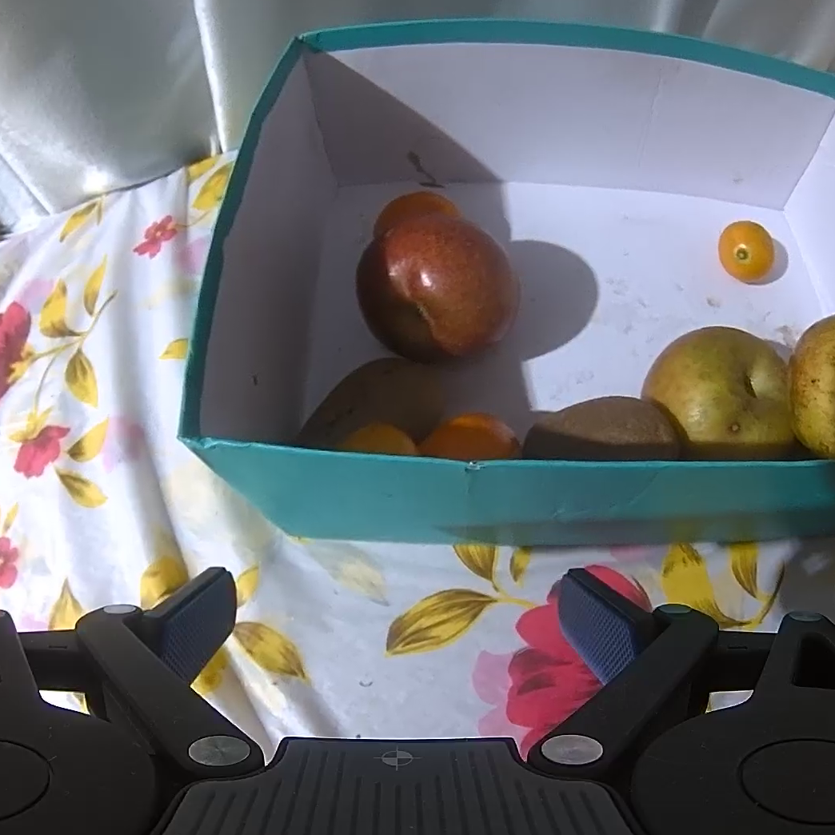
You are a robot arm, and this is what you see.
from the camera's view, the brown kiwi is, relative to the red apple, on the right.
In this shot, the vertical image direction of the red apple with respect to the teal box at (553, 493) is up.
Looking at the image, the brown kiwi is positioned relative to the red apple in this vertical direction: down.
